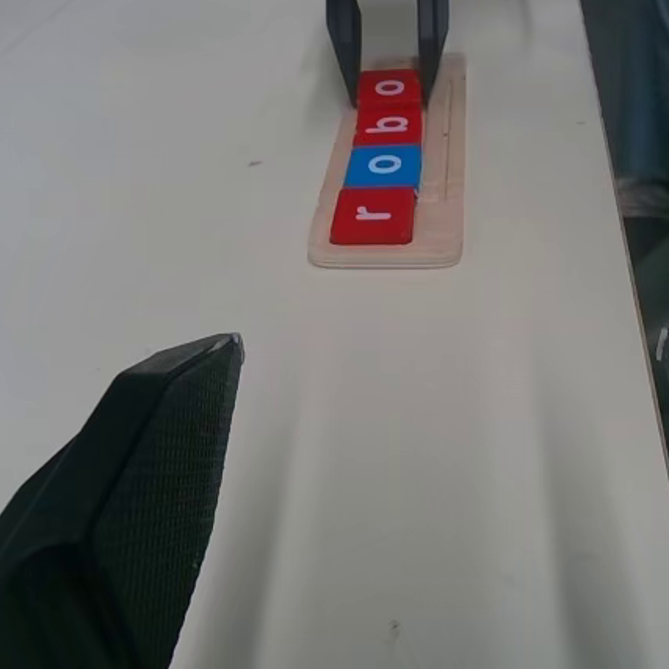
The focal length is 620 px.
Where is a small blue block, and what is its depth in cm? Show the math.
Pixel: (375, 166)
Endpoints: (349, 166), (421, 167)
Apparent size = sqrt((421 - 349)^2 + (167 - 166)^2) = 72 px
Actual size ≈ 3.0 cm
Depth = focal length * actual size / apparent size = 620 * 3.0 / 72 = 25.8 cm
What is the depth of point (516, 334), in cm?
19.4
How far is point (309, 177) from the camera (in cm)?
26.0
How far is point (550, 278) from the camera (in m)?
0.209
